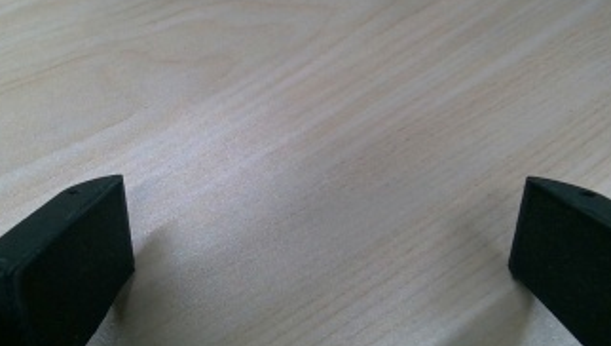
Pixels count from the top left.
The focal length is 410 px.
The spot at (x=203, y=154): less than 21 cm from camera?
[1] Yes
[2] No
1

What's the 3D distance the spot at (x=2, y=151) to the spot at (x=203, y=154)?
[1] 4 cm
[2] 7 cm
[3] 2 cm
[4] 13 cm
2

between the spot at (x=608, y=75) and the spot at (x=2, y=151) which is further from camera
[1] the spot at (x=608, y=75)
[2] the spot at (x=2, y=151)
1

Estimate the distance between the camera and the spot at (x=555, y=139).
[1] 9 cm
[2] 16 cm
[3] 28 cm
2

